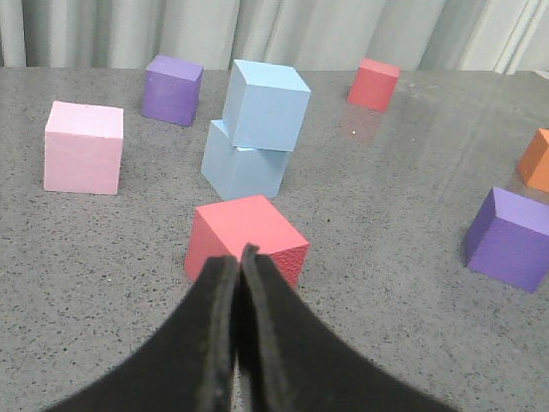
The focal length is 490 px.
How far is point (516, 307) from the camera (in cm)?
42.4
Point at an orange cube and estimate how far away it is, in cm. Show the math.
Position in the image: (536, 166)
Edges: (536, 132), (536, 188)
Span in the image = 188 - 132 = 56 px
True span ≈ 7.5 cm
Depth = focal length * true span / span in the image = 490 * 7.5 / 56 = 65.6 cm
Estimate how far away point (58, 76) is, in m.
0.641
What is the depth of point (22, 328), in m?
0.306
